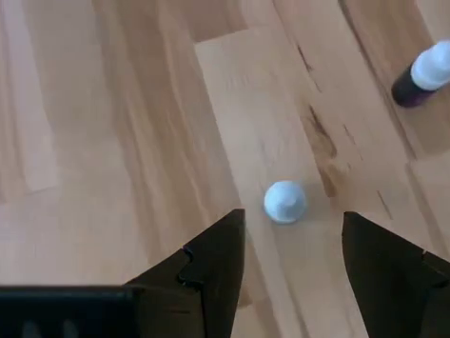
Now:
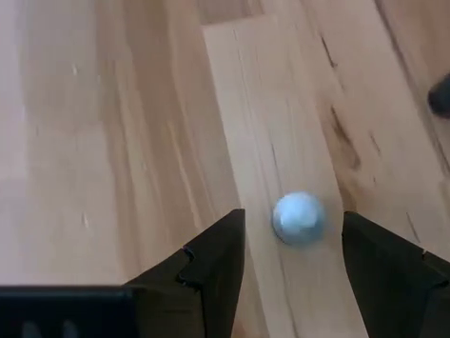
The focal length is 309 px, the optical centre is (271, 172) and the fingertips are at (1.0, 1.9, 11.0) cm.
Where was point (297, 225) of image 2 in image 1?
[286, 208]
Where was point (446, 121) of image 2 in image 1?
[407, 109]
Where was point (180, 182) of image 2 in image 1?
[187, 181]
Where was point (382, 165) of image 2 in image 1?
[356, 152]
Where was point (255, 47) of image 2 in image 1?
[241, 58]
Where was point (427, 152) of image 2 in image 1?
[393, 138]
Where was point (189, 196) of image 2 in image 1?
[196, 193]
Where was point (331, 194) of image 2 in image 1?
[314, 181]
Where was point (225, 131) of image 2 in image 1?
[221, 135]
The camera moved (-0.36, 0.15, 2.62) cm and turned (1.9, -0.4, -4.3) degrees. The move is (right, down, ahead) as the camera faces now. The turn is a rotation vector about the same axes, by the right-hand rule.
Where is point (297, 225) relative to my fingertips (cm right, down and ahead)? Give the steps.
Match in image 1: (286, 208)
Lens distortion: small
Without the rotation = (286, 208) rotated by (-1.9, 0.4, 4.3) degrees = (285, 220)
Disparity in x = 285 − 297 = -12 px
Pixels from centre = 285 − 271 = 14 px
Depth = (focal length × move right − pixels from centre × move ahead) / disparity = (309 × (-0.36) − 14 × 2.62) / (-12) = (-111.24 − 36.68) / (-12) = -147.92 / (-12) = 12.3 cm
Right of the camera = (x − centre x) × depth / focal length = (297 − 271) × 12.3 / 309 = 1.0 cm
Down from the camera = (y − centre y) × depth / focal length = (225 − 172) × 12.3 / 309 = 2.1 cm
From the fingertips = (right, down, depth) − fingertips = (1.0, 2.1, 12.3) − (1.0, 1.9, 11.0) = (0.0, 0.2, 1.3) cm
Between the fingers? maybe
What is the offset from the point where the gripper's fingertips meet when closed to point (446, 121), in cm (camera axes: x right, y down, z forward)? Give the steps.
Match in image 1: (407, 109)
Lens distortion: small
Without the rotation = (407, 109) rotated by (-1.9, 0.4, 4.3) degrees = (413, 130)
Disparity in x = 413 − 446 = -33 px
Pixels from centre = 413 − 271 = 142 px
Depth = (focal length × move right − pixels from centre × move ahead) / disparity = (309 × (-0.36) − 142 × 2.62) / (-33) = (-111.24 − 372.04) / (-33) = -483.28 / (-33) = 14.6 cm
Right of the camera = (x − centre x) × depth / focal length = (446 − 271) × 14.6 / 309 = 8.3 cm
Down from the camera = (y − centre y) × depth / focal length = (121 − 172) × 14.6 / 309 = -2.4 cm
From the fingertips = (right, down, depth) − fingertips = (8.3, -2.4, 14.6) − (1.0, 1.9, 11.0) = (7.3, -4.3, 3.6) cm
Between the fingers? no
